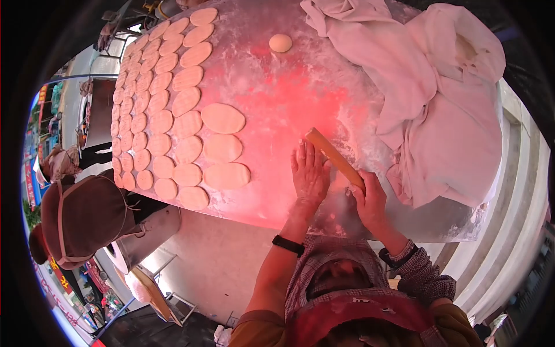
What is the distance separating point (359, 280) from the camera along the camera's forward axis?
40.7 centimetres

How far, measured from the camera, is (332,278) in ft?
1.405

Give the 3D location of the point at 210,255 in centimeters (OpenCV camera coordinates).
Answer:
(-98.2, 84.6, 182.2)

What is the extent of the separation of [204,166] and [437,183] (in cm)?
67.4

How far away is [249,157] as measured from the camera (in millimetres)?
465

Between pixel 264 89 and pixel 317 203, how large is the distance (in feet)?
1.061

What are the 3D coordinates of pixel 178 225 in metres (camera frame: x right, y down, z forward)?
(-1.317, 0.480, 1.686)

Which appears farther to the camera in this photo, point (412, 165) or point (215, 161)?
point (215, 161)

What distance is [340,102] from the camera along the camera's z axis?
395 millimetres

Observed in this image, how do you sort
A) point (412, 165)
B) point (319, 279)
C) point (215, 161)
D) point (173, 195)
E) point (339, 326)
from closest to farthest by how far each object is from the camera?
point (339, 326) → point (412, 165) → point (319, 279) → point (215, 161) → point (173, 195)

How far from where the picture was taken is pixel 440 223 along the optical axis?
41.2cm

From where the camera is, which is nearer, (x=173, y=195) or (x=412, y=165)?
(x=412, y=165)

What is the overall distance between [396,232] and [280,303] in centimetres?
28.3

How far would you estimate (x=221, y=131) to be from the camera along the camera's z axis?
45.7cm

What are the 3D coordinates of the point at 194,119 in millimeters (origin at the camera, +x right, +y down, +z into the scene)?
(-305, -200, 461)

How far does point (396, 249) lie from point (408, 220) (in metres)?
0.151

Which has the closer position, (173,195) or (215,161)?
(215,161)

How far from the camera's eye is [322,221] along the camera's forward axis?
47.9 centimetres

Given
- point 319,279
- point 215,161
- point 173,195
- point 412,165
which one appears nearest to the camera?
point 412,165

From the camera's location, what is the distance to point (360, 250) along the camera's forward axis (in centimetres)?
57.1

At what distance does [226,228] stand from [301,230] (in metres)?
1.401

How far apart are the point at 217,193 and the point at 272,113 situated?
0.951 feet

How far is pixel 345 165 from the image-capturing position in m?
0.353
